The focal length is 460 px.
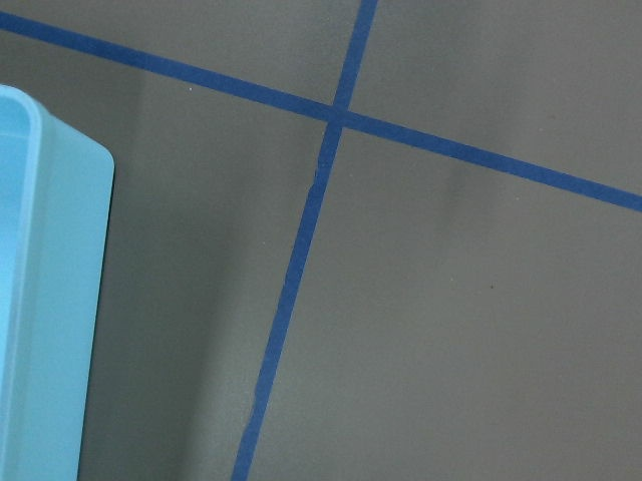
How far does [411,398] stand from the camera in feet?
1.01

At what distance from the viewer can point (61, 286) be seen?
0.23 meters

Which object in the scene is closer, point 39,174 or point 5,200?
point 39,174

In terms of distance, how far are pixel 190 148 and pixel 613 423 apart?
34.0 cm

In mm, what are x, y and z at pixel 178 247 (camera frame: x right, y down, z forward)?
(-90, 5, 291)

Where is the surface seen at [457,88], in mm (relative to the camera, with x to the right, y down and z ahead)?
(88, -96, 297)

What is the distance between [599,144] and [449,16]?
13.0 centimetres

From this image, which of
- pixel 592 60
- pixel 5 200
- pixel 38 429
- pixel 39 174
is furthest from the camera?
pixel 592 60

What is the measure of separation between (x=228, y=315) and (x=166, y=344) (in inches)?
1.70

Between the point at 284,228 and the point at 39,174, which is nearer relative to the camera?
the point at 39,174

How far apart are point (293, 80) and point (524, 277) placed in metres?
0.20

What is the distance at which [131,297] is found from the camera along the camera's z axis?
291mm

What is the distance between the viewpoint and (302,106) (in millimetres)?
291

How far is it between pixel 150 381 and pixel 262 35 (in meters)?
0.23

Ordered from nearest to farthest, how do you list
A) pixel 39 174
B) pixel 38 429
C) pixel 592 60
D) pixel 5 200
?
pixel 39 174 → pixel 38 429 → pixel 5 200 → pixel 592 60

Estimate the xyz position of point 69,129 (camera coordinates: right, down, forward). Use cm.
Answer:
(-11.4, -5.0, 21.0)

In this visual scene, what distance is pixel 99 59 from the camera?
0.28 meters

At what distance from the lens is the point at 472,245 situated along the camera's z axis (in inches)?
11.97

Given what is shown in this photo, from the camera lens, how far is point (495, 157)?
301mm

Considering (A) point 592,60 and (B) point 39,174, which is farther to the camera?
(A) point 592,60

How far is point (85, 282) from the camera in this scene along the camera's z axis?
25.9 cm

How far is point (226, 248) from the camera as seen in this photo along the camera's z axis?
0.961ft

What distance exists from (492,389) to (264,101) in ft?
0.79
